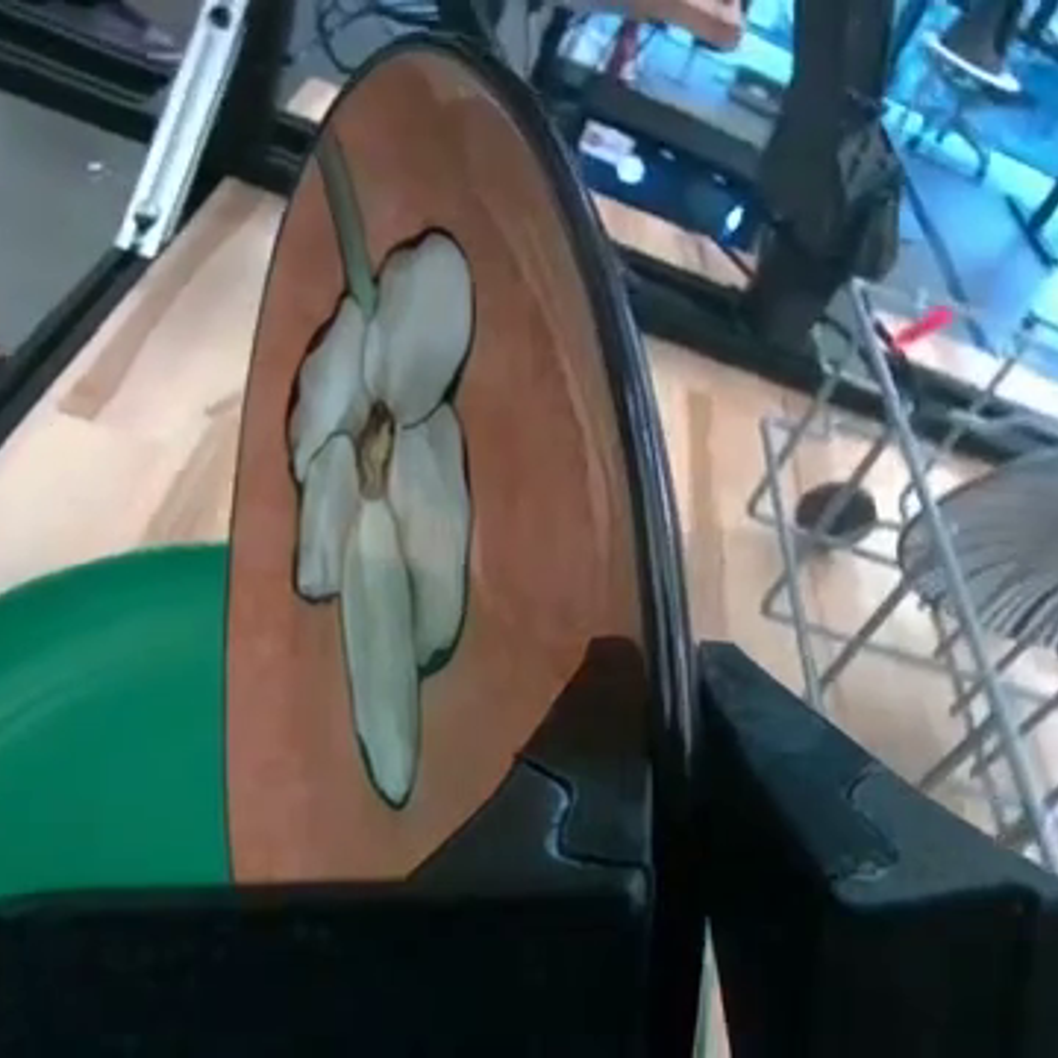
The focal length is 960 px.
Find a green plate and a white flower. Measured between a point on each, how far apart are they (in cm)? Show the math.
Green plate: at (13, 768), depth ≈ 27.3 cm
White flower: at (377, 451), depth ≈ 16.1 cm
Difference in the image plane ≈ 15.6 cm
Depth difference = 27.3 − 16.1 = 11.2 cm
Straight-line distance = √(difference in the image plane² + depth difference²) = √(15.6² + 11.2²) = 19.2 cm
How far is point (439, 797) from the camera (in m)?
0.136
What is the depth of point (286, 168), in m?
0.576
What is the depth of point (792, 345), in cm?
65.0
